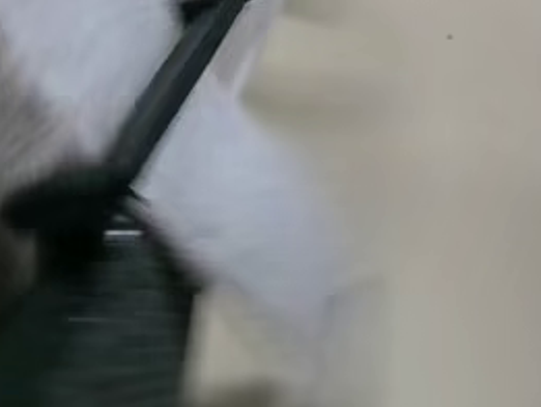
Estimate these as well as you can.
> Camera distance of the point at (x=353, y=84)? Round it.
18 cm.
> Camera distance of the point at (x=419, y=262)? Round it.
17 cm.
> Camera distance of the point at (x=490, y=96)? Round it.
19 cm.
